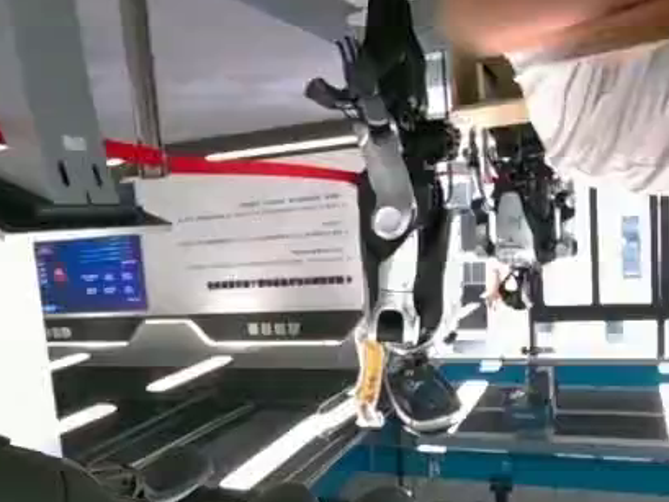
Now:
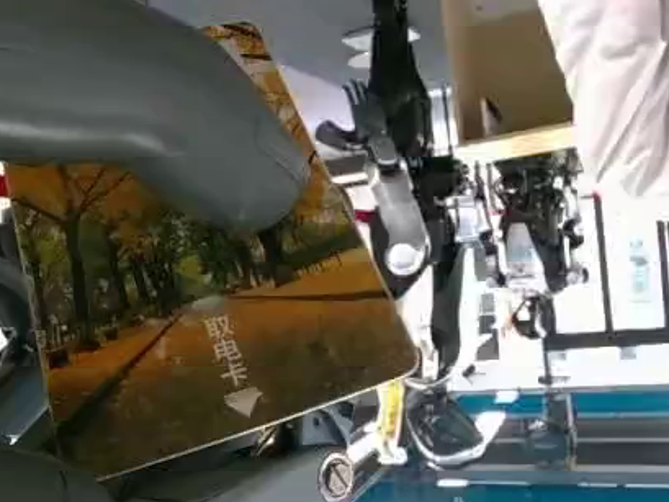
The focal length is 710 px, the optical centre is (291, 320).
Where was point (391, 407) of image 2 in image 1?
[371, 371]
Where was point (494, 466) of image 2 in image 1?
[474, 434]
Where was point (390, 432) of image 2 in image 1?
[369, 396]
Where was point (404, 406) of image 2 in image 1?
[385, 370]
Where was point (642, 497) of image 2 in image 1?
[616, 470]
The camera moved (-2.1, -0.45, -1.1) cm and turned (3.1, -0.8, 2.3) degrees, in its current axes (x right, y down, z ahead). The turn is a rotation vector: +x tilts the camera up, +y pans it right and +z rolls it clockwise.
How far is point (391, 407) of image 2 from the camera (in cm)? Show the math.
Match in image 1: (371, 371)
Lens distortion: small
Without the rotation = (371, 371) rotated by (-3.1, 0.8, -2.3) degrees = (384, 406)
Shift in x = 384 − 391 = -7 px, too small to triangulate
Depth by eye ≈ 214.7 cm
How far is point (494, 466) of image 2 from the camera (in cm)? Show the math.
Match in image 1: (474, 434)
Lens distortion: small
Without the rotation = (474, 434) rotated by (-3.1, 0.8, -2.3) degrees = (492, 467)
Shift in x = 492 − 494 = -2 px, too small to triangulate
Depth by eye ≈ 451.8 cm
